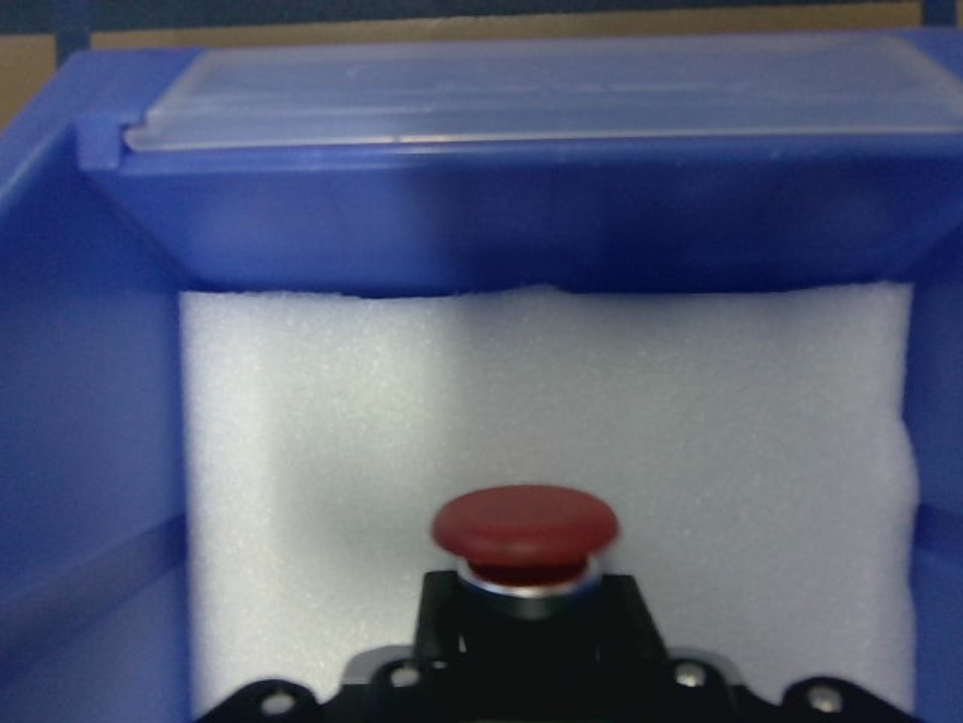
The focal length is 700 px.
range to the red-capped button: 137 mm.
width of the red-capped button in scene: 37 mm.
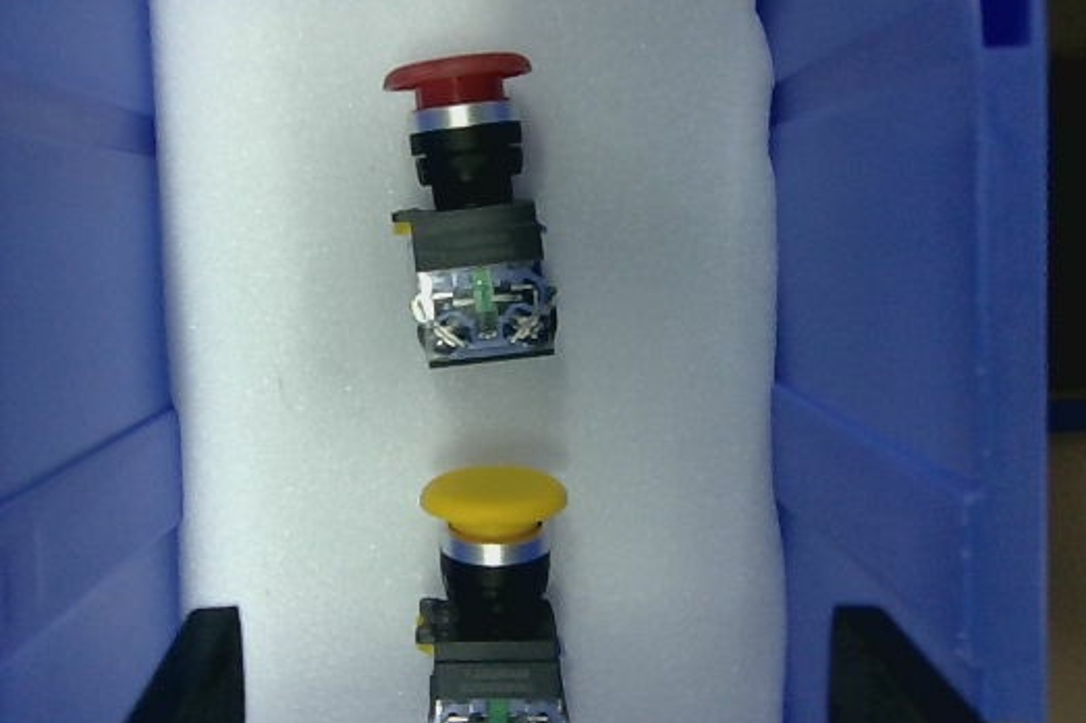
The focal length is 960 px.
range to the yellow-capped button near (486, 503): 249 mm.
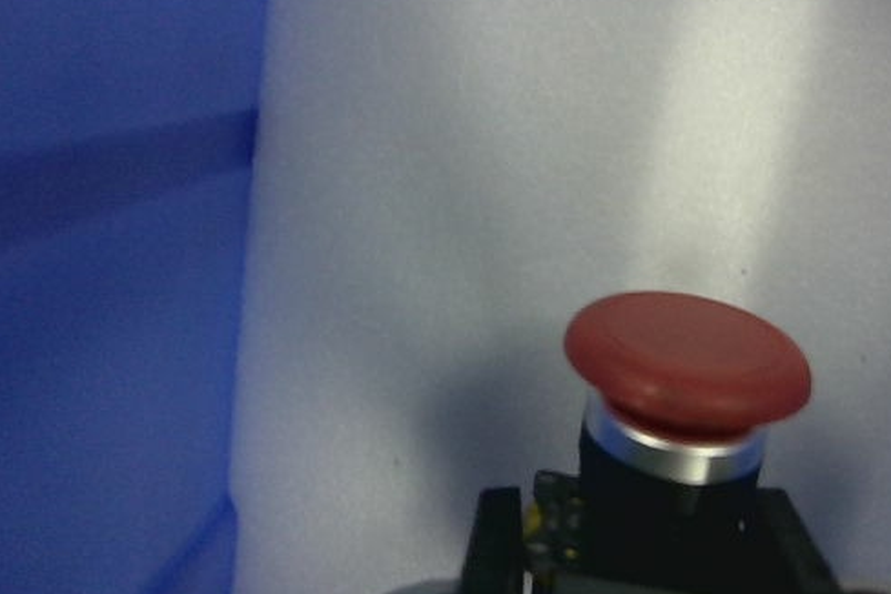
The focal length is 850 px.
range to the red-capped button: 132 mm.
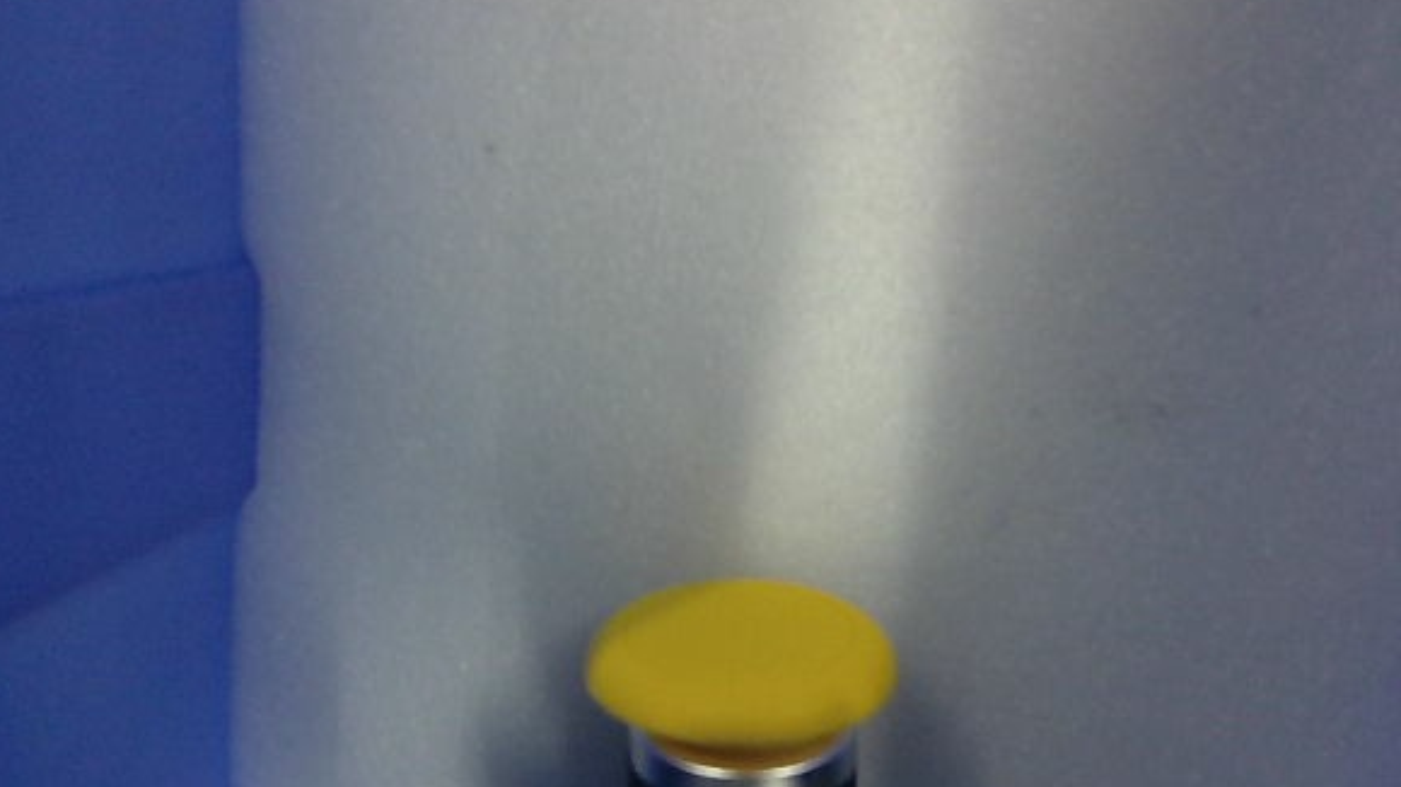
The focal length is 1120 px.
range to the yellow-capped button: 141 mm.
